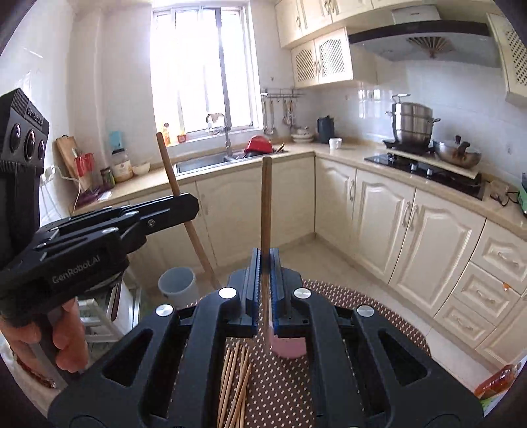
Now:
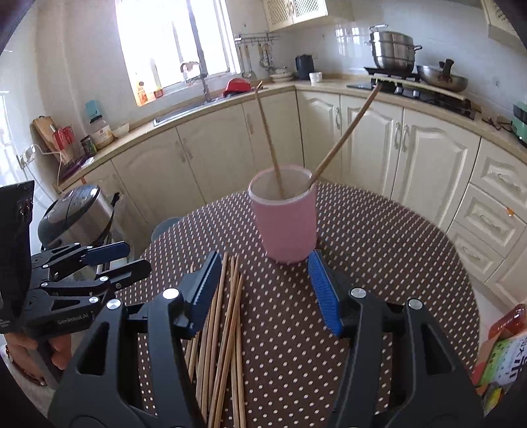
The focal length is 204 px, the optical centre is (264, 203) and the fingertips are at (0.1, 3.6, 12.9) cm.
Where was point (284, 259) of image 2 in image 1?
[285, 354]
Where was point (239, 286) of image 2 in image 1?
[247, 371]
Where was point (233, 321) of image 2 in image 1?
[241, 397]
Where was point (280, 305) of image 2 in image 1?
[280, 394]
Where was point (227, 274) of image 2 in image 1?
[238, 360]
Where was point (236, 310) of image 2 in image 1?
[244, 390]
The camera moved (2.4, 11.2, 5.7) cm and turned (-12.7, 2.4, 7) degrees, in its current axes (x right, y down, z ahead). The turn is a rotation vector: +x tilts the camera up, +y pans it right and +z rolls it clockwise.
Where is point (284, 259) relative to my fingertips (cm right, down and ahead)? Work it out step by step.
Same point in image 1: (285, 354)
Lens distortion: too large to triangulate
Estimated depth ≈ 27.1 cm
Right of the camera ≈ 2.8 cm
Down from the camera ≈ 7.7 cm
From the fingertips = (right, down, depth) - fingertips = (2.8, 7.7, 27.1) - (0.1, 3.6, 12.9) = (2.7, 4.1, 14.2) cm
Is that point where the fingertips would close? no
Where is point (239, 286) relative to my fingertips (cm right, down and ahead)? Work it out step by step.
Same point in image 1: (247, 371)
Lens distortion: too large to triangulate
Estimated depth ≈ 24.3 cm
Right of the camera ≈ -3.2 cm
Down from the camera ≈ 10.6 cm
From the fingertips = (right, down, depth) - fingertips = (-3.2, 10.6, 24.3) - (0.1, 3.6, 12.9) = (-3.3, 7.0, 11.4) cm
Is that point where the fingertips would close? no
